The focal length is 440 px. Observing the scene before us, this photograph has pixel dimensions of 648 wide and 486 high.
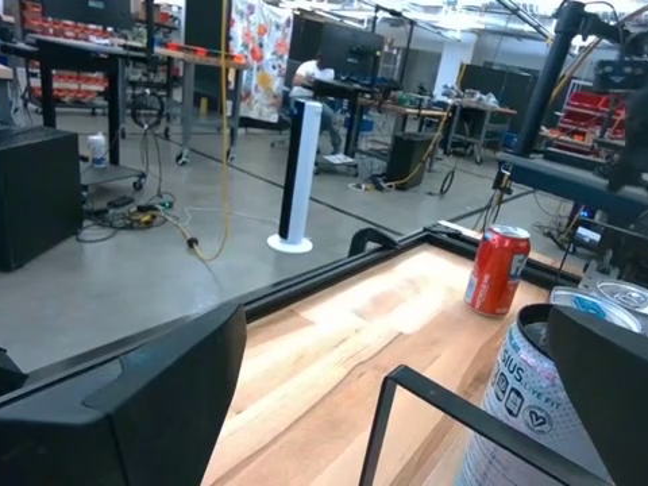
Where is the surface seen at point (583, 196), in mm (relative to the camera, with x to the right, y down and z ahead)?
(620, -111, 992)

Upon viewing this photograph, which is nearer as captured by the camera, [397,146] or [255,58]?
[397,146]

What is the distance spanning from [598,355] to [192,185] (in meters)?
3.50

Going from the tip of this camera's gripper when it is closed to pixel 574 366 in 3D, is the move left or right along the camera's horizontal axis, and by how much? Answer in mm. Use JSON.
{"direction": "right", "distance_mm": 36}

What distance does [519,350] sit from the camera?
0.537 feet

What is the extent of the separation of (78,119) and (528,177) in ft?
12.88

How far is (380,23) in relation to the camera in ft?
15.53

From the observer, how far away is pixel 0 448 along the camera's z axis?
0.04 metres

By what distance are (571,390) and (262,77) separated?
4.92m

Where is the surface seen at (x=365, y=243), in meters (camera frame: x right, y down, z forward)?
(0.072, 0.001, 0.750)

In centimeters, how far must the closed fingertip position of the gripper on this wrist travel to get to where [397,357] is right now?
39.3

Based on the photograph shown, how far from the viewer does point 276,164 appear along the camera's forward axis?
4.27 meters

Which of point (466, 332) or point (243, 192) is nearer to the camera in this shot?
point (466, 332)

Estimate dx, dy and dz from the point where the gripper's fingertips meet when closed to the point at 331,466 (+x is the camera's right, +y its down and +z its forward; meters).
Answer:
(-0.013, 0.153, 0.227)

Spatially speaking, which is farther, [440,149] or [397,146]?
[440,149]

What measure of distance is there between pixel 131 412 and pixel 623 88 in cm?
51.3

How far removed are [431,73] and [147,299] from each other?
4.12 meters

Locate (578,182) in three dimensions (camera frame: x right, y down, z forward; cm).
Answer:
(61.3, -14.5, 100.3)

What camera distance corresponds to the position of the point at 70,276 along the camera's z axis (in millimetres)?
2013

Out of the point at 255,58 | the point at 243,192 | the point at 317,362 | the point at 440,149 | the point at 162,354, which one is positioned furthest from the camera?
the point at 440,149

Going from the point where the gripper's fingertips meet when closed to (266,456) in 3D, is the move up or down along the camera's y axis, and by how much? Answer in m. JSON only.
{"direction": "down", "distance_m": 0.144}

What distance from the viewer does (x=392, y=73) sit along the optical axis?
4.89 m

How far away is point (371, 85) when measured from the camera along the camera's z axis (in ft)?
13.90

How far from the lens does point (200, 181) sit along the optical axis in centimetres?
349.3

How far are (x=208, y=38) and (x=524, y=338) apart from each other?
4.02m

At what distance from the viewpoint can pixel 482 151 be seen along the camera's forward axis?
4922 mm

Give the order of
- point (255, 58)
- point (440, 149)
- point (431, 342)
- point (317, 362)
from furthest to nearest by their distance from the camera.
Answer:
point (440, 149) → point (255, 58) → point (431, 342) → point (317, 362)
